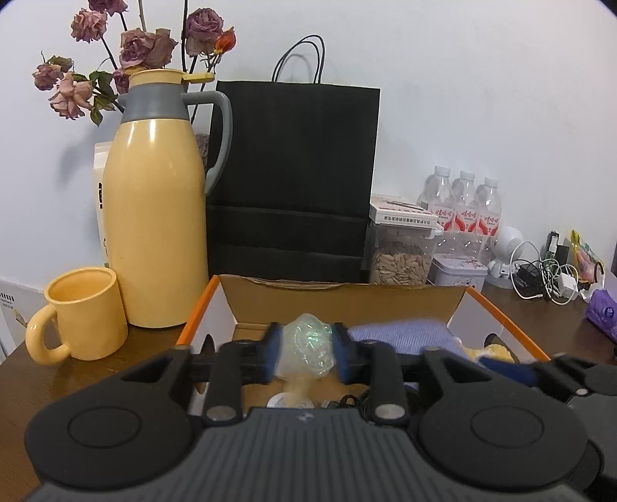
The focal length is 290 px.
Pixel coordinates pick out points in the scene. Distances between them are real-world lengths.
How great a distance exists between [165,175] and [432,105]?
1.644 feet

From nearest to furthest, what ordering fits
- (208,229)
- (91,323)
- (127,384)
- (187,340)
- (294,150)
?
(127,384) → (187,340) → (91,323) → (294,150) → (208,229)

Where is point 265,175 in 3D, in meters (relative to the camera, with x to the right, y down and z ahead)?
(-0.063, -0.124, 0.422)

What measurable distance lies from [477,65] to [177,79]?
0.593 m

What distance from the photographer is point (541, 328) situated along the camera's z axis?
1.229ft

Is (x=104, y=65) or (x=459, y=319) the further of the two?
(x=104, y=65)

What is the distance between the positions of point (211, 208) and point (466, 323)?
0.408 metres

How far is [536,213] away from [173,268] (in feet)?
2.607

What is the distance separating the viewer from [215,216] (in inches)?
17.14

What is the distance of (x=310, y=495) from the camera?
37 mm

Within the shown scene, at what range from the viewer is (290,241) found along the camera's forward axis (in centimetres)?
45.0

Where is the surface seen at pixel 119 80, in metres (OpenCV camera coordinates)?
(-0.255, -0.241, 0.274)

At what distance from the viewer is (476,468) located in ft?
0.120

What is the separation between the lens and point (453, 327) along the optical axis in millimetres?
358

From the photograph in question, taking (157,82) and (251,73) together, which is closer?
(157,82)

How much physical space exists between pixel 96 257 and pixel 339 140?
61.4 cm

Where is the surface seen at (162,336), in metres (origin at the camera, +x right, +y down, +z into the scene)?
(-0.176, 0.096, 0.312)

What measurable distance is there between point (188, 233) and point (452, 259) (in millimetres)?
446

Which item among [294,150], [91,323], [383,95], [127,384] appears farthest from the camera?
[383,95]

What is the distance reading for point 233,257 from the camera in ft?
1.498

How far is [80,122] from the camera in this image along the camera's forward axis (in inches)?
18.02

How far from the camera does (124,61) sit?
0.258m

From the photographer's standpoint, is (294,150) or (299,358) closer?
(299,358)
